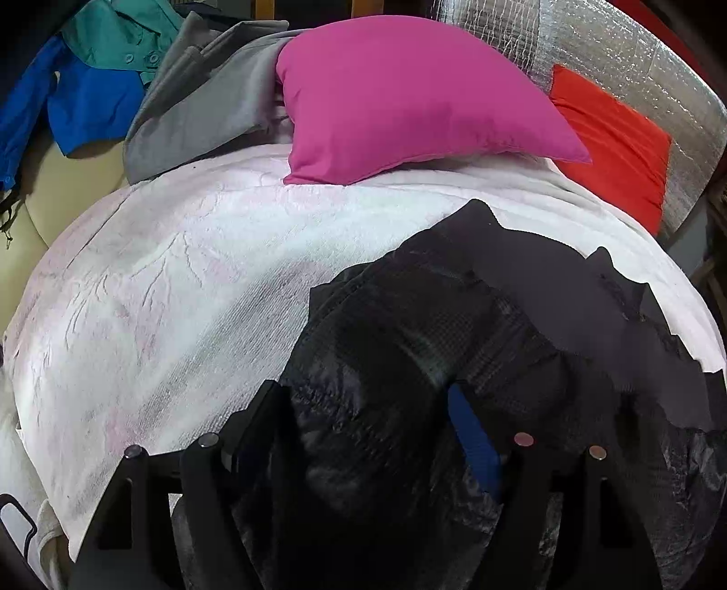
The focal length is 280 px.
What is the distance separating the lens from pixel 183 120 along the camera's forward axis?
28.4 centimetres

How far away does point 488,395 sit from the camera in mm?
113

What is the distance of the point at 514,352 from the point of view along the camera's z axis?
0.406 feet

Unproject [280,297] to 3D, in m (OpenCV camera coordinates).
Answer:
(-0.057, -0.008, 0.184)

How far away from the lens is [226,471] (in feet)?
0.205

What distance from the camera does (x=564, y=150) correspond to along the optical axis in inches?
9.36

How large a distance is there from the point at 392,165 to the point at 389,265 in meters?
0.174

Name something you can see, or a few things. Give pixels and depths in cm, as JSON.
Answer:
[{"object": "white blanket", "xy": [181, 295], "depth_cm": 18.3}]

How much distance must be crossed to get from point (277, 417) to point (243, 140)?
396 mm

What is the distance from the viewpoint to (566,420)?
10.5cm

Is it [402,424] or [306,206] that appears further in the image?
[306,206]

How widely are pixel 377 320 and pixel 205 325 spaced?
0.399 ft

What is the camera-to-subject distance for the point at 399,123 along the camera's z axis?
0.227 m

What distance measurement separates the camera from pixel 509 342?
0.127 metres

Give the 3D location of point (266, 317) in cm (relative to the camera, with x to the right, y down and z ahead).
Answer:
(-6.3, 0.5, 17.5)

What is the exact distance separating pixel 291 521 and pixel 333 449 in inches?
1.46

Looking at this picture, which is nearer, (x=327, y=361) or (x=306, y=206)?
(x=327, y=361)

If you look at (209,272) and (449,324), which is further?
(209,272)
